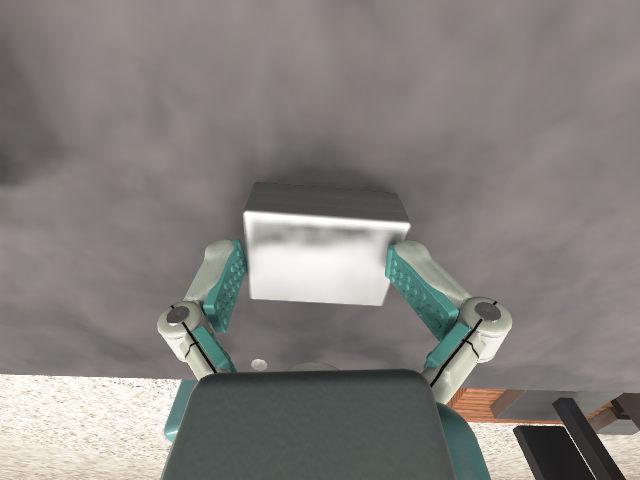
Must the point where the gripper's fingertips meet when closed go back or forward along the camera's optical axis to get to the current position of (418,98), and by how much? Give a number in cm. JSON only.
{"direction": "back", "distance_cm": 1.8}

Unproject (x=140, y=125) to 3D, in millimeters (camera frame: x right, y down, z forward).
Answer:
(-65, -42, 107)

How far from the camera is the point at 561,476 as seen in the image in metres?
1.72

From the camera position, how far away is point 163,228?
0.14 m

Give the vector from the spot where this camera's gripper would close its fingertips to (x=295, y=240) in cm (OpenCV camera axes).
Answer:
(-1.1, -0.4, -1.0)

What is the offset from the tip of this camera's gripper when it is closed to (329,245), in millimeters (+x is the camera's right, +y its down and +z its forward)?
(2, -2, -8)

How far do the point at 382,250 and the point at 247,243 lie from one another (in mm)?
52

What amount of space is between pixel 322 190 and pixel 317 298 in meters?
0.05

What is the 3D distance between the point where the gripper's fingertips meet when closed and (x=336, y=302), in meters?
0.03

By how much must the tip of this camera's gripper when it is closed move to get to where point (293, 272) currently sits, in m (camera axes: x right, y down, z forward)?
(-0.013, 0.009, 0.001)

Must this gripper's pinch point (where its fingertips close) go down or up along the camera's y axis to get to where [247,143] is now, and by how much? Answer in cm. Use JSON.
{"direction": "up", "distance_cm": 4.1}

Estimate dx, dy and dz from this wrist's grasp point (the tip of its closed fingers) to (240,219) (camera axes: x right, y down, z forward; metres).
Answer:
(-0.038, -0.014, 0.013)

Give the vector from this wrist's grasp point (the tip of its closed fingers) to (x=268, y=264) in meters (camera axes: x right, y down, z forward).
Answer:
(-0.023, 0.005, -0.002)

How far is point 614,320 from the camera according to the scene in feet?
0.60

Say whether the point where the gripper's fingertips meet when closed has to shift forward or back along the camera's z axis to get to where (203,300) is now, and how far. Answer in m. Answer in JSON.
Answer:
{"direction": "back", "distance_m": 0.024}

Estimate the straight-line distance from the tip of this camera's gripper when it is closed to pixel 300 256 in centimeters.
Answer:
1.1

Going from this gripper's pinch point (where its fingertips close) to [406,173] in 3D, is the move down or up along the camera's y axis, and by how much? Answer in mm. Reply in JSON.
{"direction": "up", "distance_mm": 32}

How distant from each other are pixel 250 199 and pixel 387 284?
0.219 feet

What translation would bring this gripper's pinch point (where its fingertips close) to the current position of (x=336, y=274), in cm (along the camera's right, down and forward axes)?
(0.5, 1.0, 0.2)

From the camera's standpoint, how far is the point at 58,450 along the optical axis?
2767mm
